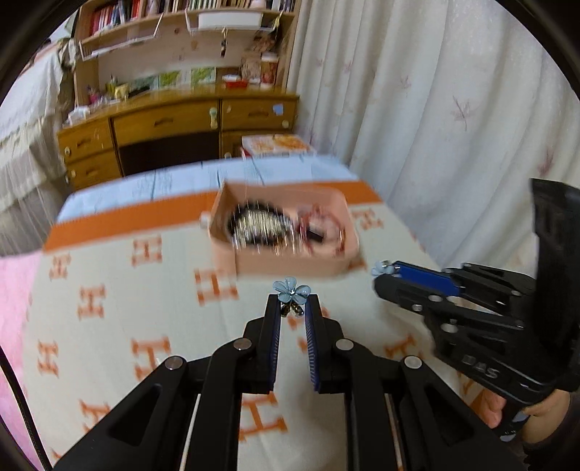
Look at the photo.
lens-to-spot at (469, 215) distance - 340 millimetres
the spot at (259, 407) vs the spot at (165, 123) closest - the spot at (259, 407)
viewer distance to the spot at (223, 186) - 288 millimetres
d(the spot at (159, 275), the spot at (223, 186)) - 144 millimetres
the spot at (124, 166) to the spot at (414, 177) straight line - 1152 millimetres
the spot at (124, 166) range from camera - 803 millimetres
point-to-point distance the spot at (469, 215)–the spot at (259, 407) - 480 millimetres
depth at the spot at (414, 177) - 402 millimetres
